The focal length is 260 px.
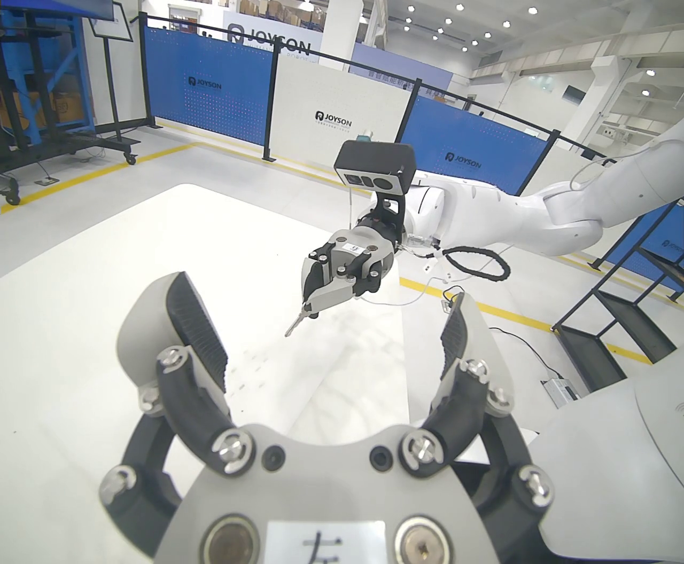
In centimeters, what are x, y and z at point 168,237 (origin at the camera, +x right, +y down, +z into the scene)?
(-31.2, -8.3, 47.6)

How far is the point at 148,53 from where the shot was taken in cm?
254.6

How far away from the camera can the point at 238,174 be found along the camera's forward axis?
254.8 centimetres

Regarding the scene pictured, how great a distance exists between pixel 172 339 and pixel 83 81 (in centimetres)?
348.2

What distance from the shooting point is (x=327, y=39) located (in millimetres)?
3997

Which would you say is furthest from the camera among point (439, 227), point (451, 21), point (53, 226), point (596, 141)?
point (451, 21)

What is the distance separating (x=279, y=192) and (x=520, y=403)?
2.44 metres

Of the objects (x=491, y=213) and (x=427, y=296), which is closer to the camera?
(x=491, y=213)

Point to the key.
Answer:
(295, 323)

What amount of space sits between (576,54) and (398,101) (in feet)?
13.48

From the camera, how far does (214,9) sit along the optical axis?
354.7 cm

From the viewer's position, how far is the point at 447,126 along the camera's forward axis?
2.58m

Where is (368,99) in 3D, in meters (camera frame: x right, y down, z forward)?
(0.370, -1.885, 2.575)

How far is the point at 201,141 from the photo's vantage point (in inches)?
118.70

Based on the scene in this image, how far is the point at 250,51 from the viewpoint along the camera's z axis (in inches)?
96.97

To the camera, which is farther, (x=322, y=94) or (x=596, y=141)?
(x=596, y=141)

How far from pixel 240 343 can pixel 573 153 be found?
12.190 feet

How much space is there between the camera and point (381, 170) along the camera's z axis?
0.687 ft
